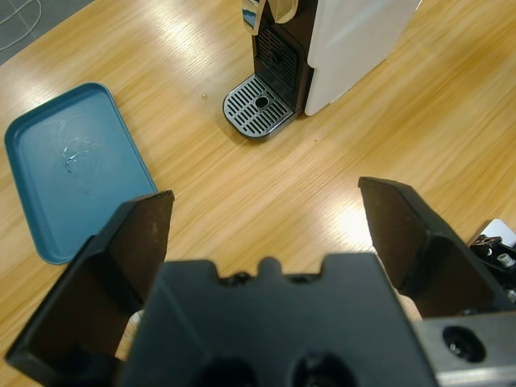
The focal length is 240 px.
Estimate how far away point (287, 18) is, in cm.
20.4
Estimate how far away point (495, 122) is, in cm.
35.0
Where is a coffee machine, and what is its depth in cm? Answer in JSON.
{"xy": [316, 47], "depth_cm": 22.3}
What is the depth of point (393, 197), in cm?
9.2
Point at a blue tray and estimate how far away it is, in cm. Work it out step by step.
Location: (77, 165)
Edge pixels: (20, 199), (134, 144)
Span in the image = √((134 - 20)² + (199 - 144)²) = 127 px
Actual span ≈ 17.1 cm
Distance from the camera = focal length × actual span / span in the image = 240 × 17.1 / 127 = 32.3 cm
